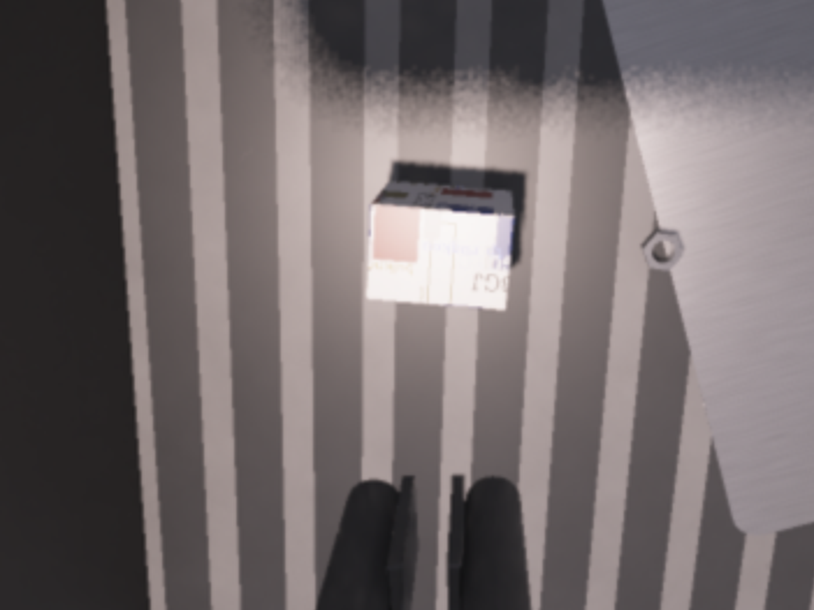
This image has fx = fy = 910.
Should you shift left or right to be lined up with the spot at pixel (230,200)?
left
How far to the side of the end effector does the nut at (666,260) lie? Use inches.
4.4 inches right
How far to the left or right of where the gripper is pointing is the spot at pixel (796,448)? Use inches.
7.7 inches right
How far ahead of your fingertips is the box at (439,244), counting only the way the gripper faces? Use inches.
10.3 inches
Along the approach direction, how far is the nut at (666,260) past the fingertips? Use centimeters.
32.7 centimeters
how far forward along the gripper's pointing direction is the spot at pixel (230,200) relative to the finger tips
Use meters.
0.339 meters
